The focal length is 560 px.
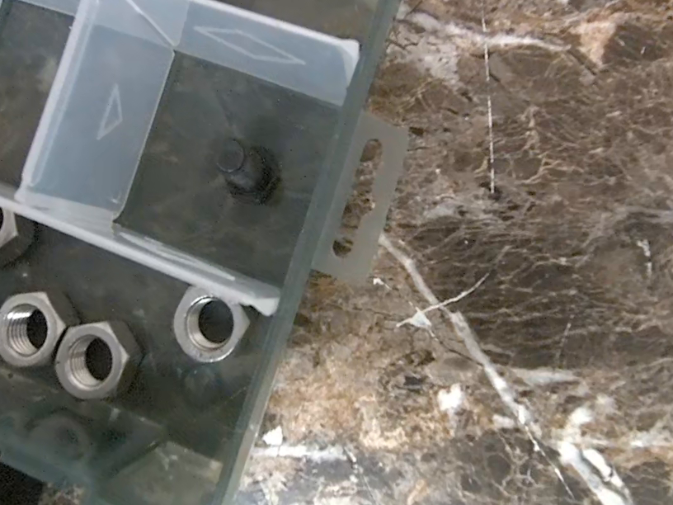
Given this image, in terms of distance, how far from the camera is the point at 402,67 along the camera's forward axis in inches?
7.70

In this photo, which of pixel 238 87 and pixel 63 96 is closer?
pixel 63 96

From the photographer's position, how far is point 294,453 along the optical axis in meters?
0.193

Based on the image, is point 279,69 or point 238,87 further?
point 238,87

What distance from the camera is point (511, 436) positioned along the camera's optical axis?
187mm

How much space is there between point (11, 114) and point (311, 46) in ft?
0.431

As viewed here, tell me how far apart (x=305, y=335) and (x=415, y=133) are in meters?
0.076

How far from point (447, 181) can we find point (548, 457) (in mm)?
91

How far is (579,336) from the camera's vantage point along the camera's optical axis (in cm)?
18.6

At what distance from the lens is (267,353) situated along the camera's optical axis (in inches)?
5.68

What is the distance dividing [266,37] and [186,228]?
0.248 feet

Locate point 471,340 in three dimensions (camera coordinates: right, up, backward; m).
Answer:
(0.045, -0.027, -0.189)

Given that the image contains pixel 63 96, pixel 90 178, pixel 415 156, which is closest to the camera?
pixel 63 96

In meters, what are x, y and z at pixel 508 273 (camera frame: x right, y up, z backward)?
(0.058, -0.006, -0.189)

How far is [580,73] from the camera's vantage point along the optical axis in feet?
0.623

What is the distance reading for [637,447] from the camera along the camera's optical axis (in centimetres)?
18.3

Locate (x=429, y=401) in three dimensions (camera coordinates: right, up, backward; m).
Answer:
(0.031, -0.047, -0.189)

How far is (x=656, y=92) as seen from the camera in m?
0.187

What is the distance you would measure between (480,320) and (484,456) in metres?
0.042

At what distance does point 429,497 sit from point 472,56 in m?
0.142

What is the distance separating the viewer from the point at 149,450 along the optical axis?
0.187m

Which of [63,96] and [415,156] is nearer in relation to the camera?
[63,96]

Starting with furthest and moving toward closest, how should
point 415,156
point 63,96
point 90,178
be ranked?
point 415,156 > point 90,178 > point 63,96
